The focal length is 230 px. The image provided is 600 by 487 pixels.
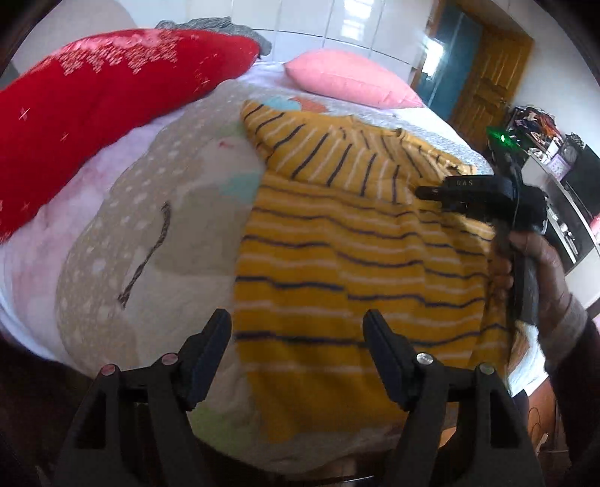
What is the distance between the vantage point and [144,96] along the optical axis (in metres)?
0.272

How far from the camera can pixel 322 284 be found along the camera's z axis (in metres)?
0.168

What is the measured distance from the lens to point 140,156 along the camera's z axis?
0.858 ft

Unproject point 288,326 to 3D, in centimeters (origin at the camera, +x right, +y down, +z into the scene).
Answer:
(-0.5, 5.0, 14.8)

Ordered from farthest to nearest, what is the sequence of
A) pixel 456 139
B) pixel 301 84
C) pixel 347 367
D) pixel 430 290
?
pixel 456 139
pixel 301 84
pixel 430 290
pixel 347 367

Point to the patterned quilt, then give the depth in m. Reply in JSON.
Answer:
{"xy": [124, 232], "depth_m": 0.180}

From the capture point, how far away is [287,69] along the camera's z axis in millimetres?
470

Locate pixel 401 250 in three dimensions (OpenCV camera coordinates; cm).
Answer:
(10.7, -0.1, 21.6)

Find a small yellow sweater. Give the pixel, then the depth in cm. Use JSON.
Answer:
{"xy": [337, 239], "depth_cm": 20.8}

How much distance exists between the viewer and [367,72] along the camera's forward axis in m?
0.481

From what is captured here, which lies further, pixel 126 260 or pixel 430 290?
pixel 430 290

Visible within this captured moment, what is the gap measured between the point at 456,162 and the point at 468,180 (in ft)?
0.880

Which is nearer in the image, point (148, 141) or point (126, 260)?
point (126, 260)

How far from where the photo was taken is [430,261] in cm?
21.3

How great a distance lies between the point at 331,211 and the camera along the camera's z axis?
0.232 metres

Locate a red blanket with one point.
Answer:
(93, 93)

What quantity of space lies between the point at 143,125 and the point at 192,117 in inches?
4.13

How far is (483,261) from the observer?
0.743 feet

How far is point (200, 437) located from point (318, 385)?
93 mm

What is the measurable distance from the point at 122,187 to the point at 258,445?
0.303m

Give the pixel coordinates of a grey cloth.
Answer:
(213, 26)

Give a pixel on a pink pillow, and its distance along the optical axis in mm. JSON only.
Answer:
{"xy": [348, 78], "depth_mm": 489}
